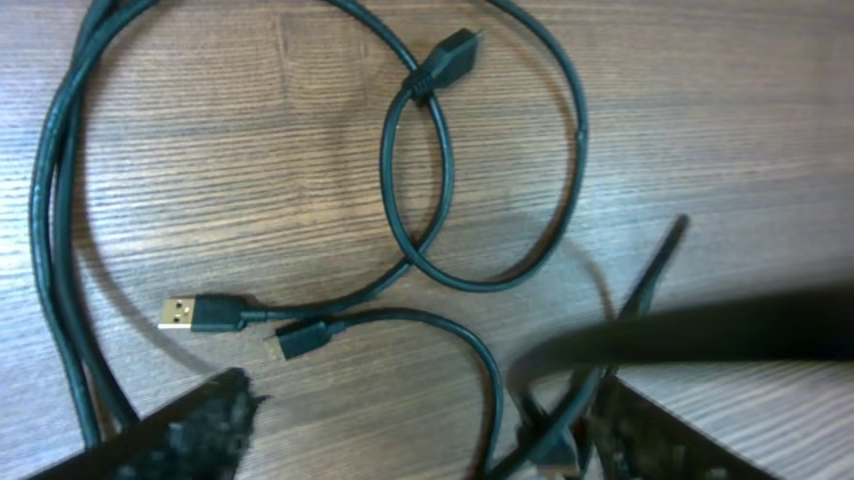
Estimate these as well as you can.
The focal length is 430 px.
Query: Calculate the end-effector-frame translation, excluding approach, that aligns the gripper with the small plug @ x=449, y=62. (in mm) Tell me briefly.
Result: Adjust 10 mm to the right and 59 mm up.
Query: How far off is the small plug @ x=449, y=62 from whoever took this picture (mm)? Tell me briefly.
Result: It's about 195 mm away.
